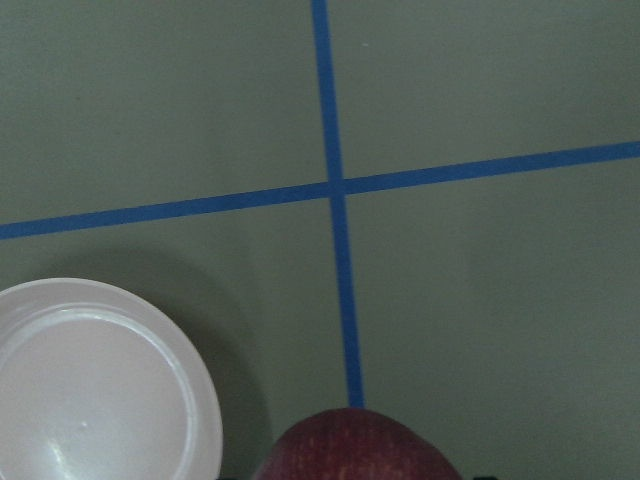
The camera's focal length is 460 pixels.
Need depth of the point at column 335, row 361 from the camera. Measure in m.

0.302 m, roughly.

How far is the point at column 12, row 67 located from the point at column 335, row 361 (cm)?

29.4 cm

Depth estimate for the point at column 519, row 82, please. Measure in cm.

29.3 cm.

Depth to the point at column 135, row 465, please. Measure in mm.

The point at column 135, row 465 sits about 303 mm away.

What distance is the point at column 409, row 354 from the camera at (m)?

The depth is 0.299 m.

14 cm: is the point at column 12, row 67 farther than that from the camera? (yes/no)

yes

